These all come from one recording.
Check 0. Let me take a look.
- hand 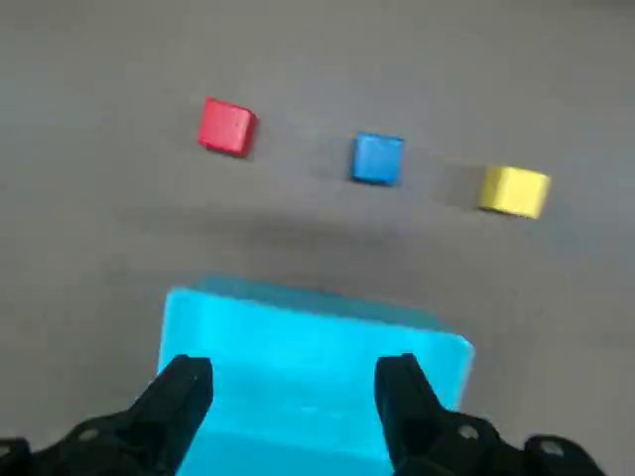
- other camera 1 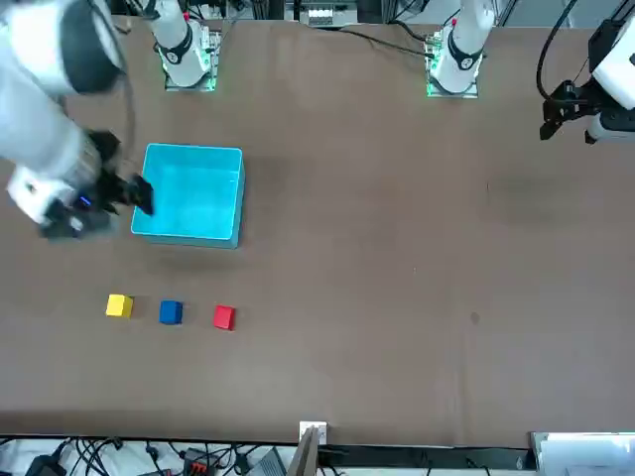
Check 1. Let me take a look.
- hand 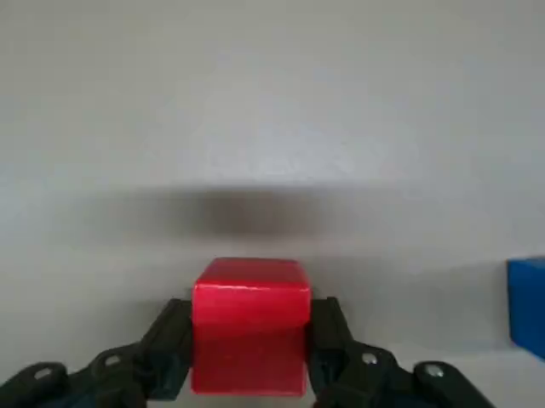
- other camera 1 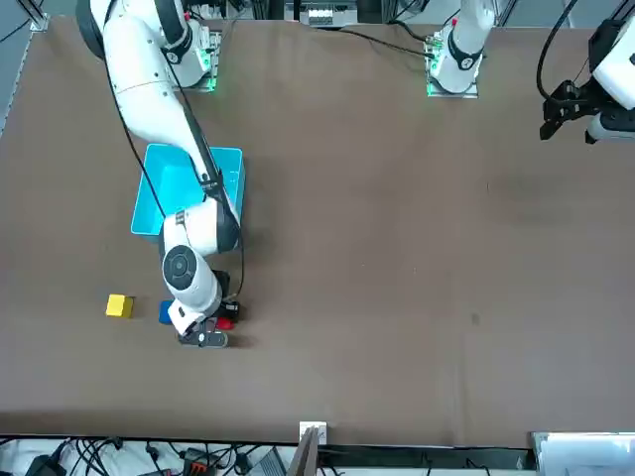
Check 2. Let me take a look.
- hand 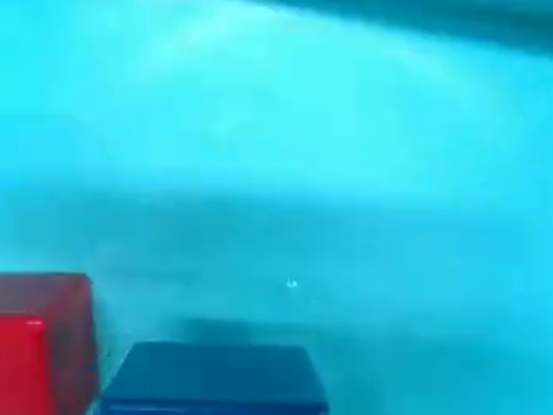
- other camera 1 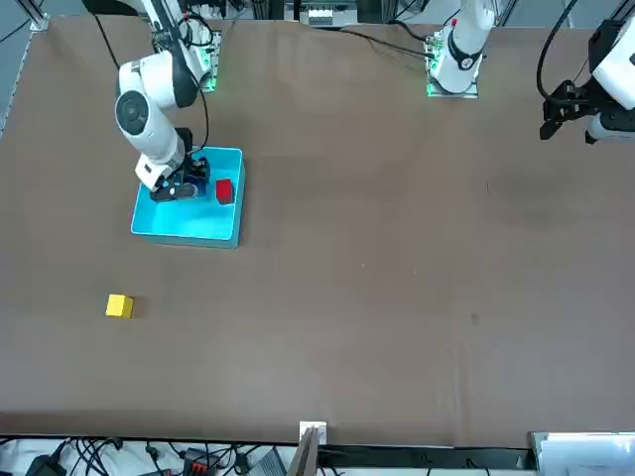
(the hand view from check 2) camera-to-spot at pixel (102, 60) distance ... 21.6 centimeters
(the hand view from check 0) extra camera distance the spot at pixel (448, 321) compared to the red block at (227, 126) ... 9.2 centimeters
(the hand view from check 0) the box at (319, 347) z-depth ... 50.4 centimeters
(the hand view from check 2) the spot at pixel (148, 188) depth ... 22.4 centimeters
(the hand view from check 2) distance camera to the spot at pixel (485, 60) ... 21.9 centimeters
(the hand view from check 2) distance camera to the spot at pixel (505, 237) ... 23.0 centimeters
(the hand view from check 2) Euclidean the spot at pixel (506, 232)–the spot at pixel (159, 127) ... 13.0 centimeters
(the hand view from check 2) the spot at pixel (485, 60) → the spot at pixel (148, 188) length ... 12.4 centimeters
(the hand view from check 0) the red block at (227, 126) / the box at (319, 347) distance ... 29.5 centimeters
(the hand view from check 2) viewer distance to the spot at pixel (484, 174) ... 22.6 centimeters
